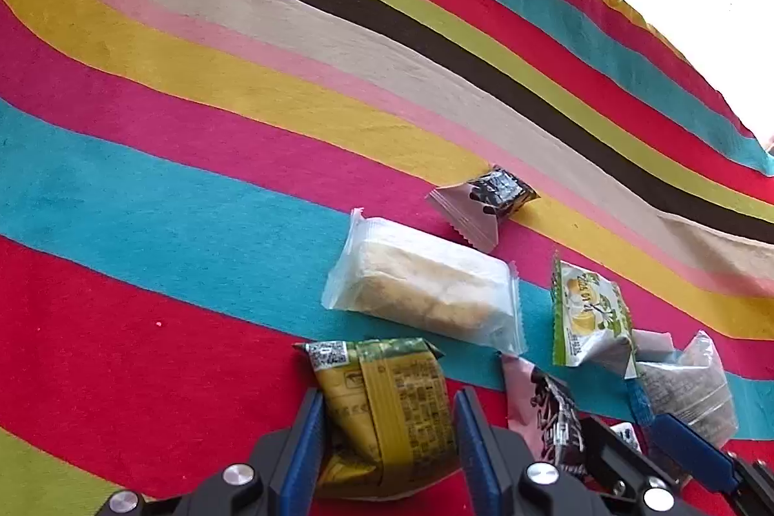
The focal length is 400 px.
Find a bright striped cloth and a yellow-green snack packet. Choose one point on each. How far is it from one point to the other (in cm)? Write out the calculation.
Bright striped cloth: pixel (144, 96), depth ≈ 15.9 cm
Yellow-green snack packet: pixel (385, 391), depth ≈ 11.4 cm
Difference across the image ≈ 18.5 cm
Depth difference = 15.9 - 11.4 = 4.5 cm
Total distance = √(difference across the image² + depth difference²) = √(18.5² + 4.5²) = 19.0 cm
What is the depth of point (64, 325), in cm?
10.5
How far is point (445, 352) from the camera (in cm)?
15.8
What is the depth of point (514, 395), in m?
0.15
